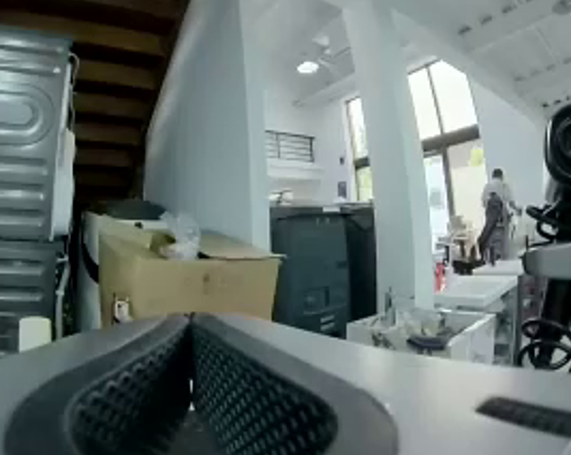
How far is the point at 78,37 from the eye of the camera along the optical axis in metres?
1.46

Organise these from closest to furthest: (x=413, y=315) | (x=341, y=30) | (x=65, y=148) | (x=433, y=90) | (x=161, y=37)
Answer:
(x=65, y=148) < (x=413, y=315) < (x=161, y=37) < (x=341, y=30) < (x=433, y=90)

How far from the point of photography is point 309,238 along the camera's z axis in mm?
1774

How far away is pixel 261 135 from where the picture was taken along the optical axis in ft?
4.85

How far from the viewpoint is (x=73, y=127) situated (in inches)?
79.69

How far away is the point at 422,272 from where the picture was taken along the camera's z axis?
6.070 feet

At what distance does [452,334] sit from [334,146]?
6.85 m

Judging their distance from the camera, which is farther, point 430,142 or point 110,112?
point 430,142

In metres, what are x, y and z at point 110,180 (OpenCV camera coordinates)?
(-1.601, -0.403, 2.654)

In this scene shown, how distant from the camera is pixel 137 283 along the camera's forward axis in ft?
2.94

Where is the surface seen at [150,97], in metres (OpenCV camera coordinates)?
(-0.970, -0.969, 2.112)

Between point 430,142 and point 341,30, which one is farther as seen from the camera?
point 430,142

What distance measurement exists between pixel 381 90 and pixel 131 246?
1.64m

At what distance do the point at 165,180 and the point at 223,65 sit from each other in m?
1.04

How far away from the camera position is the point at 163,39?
1823 millimetres

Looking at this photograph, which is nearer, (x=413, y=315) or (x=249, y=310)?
(x=249, y=310)

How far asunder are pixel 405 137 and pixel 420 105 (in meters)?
7.19

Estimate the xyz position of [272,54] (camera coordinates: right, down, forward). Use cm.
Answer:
(-10.3, -335.1, 581.3)

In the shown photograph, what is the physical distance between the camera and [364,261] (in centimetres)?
213.2

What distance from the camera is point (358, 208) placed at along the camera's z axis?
210.2 centimetres

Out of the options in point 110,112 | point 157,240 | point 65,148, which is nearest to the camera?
point 65,148

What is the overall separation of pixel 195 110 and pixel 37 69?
1.07 meters

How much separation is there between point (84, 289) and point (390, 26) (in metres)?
2.55
